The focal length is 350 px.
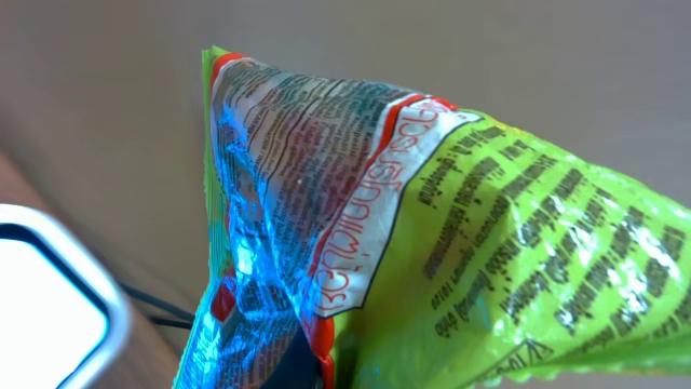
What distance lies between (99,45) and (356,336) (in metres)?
0.196

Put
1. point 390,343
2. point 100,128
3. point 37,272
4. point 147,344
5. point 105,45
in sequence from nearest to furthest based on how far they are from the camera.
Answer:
point 390,343
point 37,272
point 105,45
point 100,128
point 147,344

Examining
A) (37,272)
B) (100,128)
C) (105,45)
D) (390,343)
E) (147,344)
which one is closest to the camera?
(390,343)

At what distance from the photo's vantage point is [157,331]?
29.4 cm

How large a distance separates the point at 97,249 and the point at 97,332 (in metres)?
0.113

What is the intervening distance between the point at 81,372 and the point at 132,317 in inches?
5.14

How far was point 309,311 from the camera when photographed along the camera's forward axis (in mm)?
68

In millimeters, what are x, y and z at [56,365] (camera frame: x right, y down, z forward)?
(-122, 74, 149)

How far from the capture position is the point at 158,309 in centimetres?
28.3

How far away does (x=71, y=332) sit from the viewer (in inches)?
6.04

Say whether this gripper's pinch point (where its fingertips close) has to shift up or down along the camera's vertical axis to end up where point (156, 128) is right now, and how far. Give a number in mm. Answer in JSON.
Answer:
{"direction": "up", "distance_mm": 72}

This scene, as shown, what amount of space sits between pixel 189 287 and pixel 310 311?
9.20 inches

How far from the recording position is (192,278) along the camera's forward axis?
0.261m

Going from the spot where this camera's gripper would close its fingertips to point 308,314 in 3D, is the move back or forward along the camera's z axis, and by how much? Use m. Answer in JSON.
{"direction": "back", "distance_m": 0.027}

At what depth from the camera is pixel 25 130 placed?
21.0cm

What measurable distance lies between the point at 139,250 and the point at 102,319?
0.092 metres

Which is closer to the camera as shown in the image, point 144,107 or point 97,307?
point 97,307

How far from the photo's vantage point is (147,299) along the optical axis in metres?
0.279

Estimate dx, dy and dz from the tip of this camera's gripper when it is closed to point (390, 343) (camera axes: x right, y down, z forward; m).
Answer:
(0.009, -0.007, -0.030)

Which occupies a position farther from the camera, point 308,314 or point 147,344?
point 147,344

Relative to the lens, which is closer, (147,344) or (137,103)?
(137,103)

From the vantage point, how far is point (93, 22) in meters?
0.171

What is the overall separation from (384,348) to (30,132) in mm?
253

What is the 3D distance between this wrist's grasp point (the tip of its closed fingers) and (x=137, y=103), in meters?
0.169

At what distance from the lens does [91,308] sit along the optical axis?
0.161 m

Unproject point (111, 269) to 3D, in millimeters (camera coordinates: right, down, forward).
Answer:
(-175, 58, 264)

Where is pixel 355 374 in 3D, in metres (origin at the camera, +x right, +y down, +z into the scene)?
(0.003, 0.034, 0.067)
